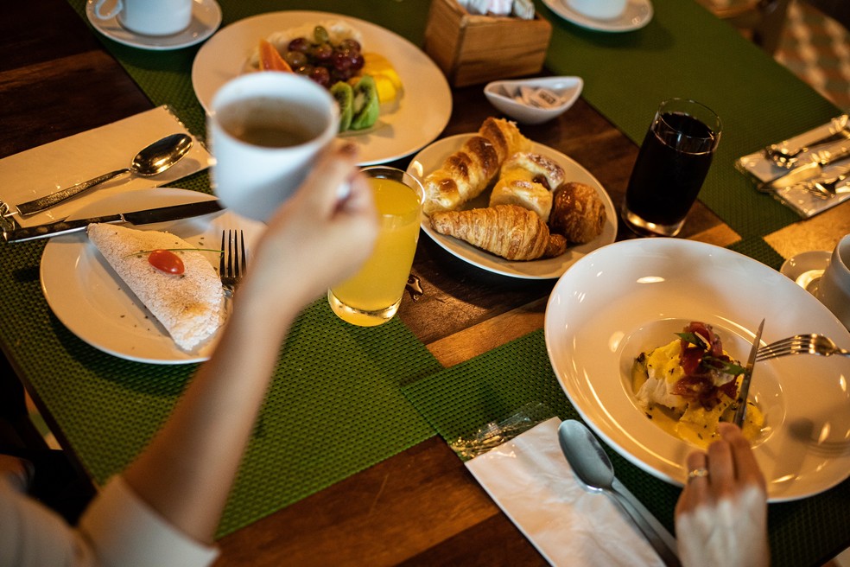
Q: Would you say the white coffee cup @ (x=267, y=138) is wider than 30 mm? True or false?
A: True
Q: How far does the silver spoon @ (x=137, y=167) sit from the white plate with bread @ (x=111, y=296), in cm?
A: 17.1
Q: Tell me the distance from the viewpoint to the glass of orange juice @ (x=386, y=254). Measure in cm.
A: 94.3
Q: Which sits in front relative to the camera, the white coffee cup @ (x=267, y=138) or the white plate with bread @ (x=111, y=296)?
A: white coffee cup
